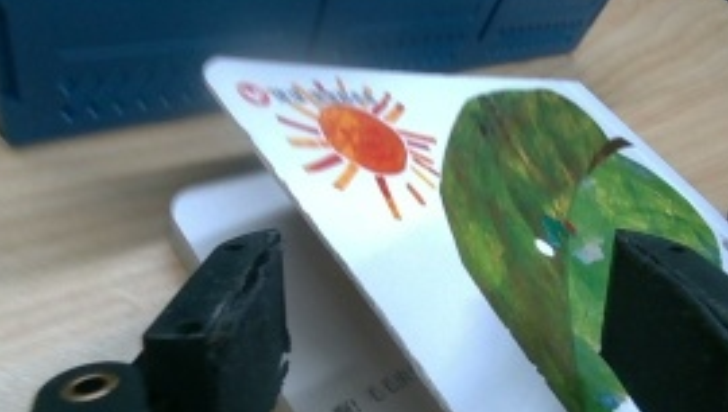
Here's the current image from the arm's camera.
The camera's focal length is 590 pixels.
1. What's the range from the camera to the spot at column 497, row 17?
~23.3 cm
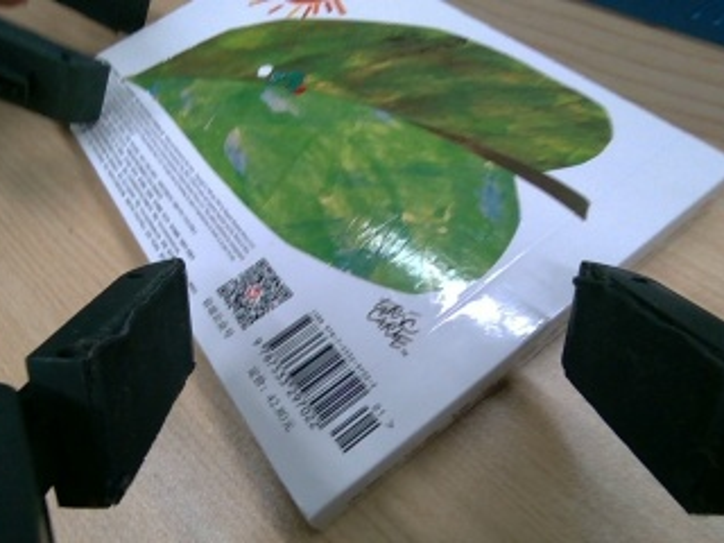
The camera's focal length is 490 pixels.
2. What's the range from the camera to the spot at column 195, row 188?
~14.4 cm
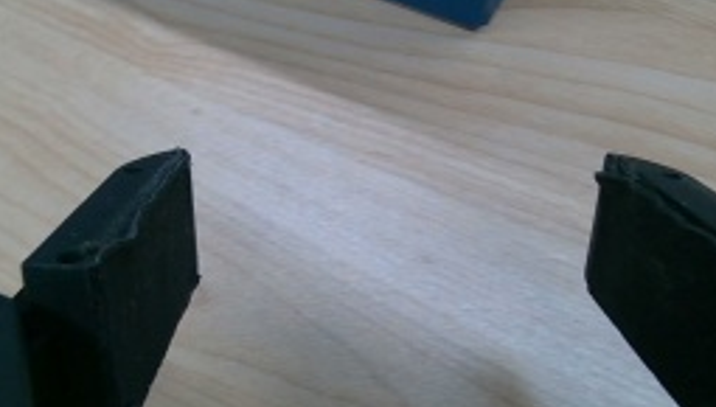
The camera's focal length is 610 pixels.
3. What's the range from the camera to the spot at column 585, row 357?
~12.7 cm
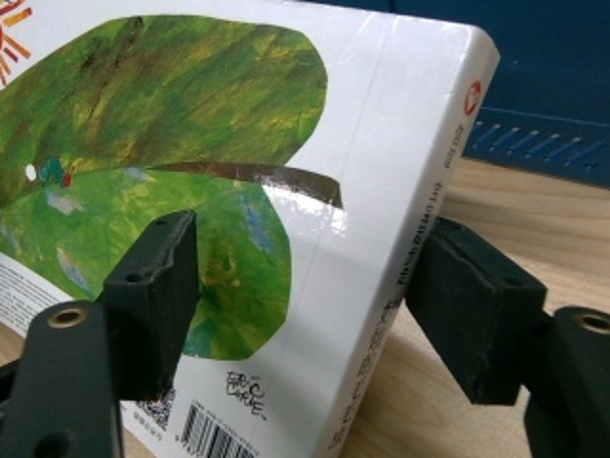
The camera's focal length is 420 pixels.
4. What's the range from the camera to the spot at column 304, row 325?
~8.6 cm
